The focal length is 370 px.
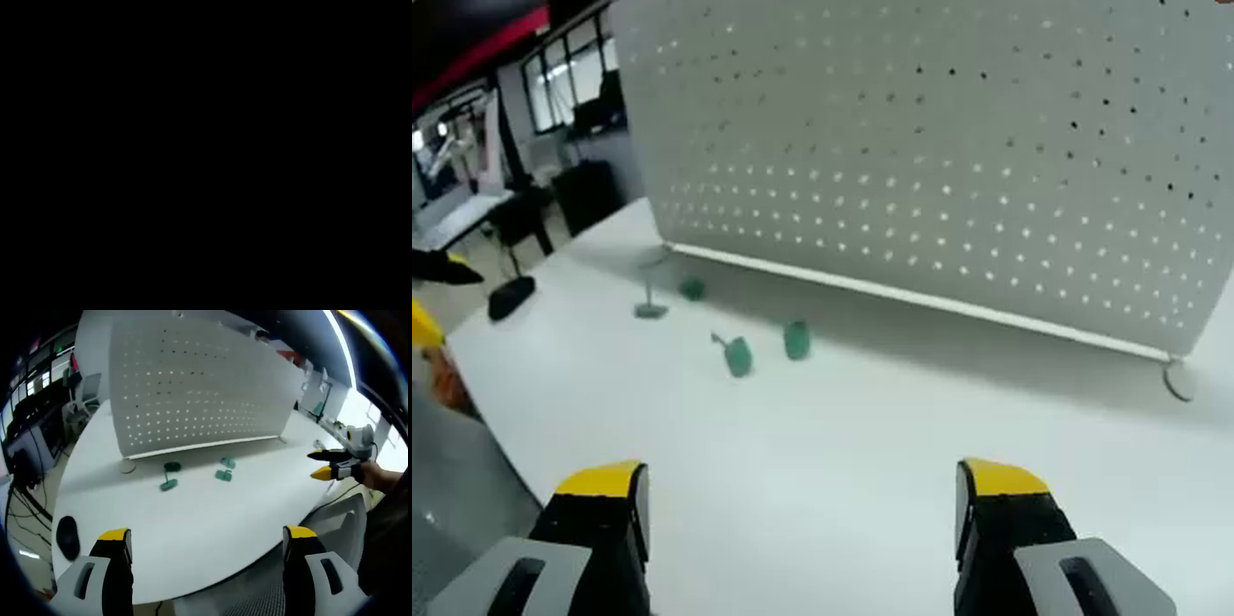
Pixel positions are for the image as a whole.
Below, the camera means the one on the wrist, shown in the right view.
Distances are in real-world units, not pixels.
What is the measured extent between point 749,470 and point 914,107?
309 millimetres

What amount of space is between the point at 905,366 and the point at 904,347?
0.079 feet

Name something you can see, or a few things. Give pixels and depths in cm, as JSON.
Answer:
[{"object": "plate", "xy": [970, 105], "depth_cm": 24.5}, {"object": "green hooks", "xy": [798, 341], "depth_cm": 33.7}]

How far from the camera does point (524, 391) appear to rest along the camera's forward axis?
29.9 cm

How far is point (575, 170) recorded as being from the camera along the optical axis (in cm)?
208.4

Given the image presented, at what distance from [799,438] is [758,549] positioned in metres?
0.09

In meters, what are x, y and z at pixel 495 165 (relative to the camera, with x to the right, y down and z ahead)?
(-0.736, -0.316, 0.543)

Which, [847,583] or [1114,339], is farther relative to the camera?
[1114,339]

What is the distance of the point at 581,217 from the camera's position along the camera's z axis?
89.03 inches

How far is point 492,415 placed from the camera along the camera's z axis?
10.56 inches

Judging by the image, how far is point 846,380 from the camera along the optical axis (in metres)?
0.31

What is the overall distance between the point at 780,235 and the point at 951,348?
8.73 inches

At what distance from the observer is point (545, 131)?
365.4cm

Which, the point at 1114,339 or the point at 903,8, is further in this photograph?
the point at 1114,339

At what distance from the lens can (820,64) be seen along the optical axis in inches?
10.71

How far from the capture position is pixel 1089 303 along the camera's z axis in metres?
0.29

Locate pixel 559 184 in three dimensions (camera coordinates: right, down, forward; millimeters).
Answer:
(-1958, -911, 2148)

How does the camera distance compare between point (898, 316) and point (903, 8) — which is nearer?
point (903, 8)
